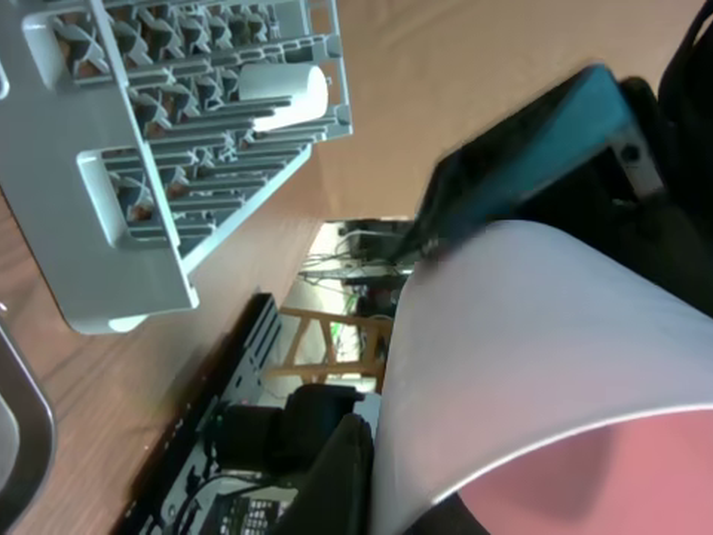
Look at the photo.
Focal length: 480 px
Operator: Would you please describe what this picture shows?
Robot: A tilted close-up view shows a pale object with a pink inside near black and teal gripper parts, with a grey slotted rack on a wood-look surface and cables and wooden furniture in the background.
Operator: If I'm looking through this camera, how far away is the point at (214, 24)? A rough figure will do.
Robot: 51 centimeters
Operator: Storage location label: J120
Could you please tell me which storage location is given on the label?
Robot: Location J120
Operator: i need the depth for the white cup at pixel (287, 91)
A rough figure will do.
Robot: 53 centimeters
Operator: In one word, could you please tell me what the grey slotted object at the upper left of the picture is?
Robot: Rack
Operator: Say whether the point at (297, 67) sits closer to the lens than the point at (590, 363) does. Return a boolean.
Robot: false
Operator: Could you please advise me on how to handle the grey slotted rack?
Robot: Hold it steadily by its solid frame and keep it level so nothing falls out.
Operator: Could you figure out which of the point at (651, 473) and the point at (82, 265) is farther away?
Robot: the point at (82, 265)
